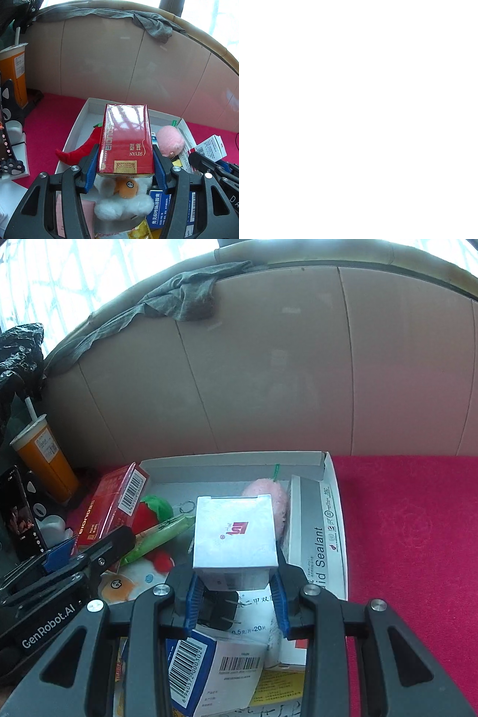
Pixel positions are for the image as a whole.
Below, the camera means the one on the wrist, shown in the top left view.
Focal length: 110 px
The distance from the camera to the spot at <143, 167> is 9.1cm.
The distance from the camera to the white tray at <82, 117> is 22.4cm.
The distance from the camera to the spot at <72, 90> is 30.0cm.
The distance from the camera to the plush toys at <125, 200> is 9.6cm.
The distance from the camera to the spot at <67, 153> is 13.6cm.
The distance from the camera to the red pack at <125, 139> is 10.8cm.
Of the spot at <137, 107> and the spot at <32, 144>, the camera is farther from the spot at <32, 144>.
